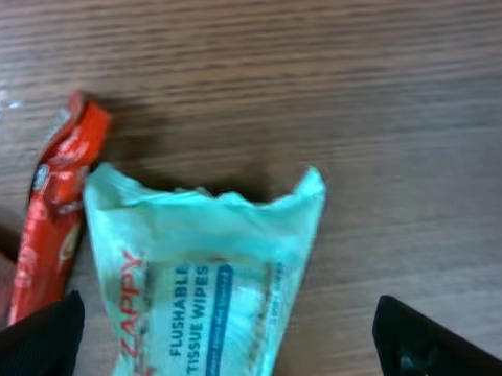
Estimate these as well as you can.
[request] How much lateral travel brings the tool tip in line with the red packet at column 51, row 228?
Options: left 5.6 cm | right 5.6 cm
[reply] left 5.6 cm
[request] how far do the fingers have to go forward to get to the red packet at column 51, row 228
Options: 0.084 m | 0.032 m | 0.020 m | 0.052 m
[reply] 0.020 m
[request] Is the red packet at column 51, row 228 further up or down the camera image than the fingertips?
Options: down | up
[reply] up
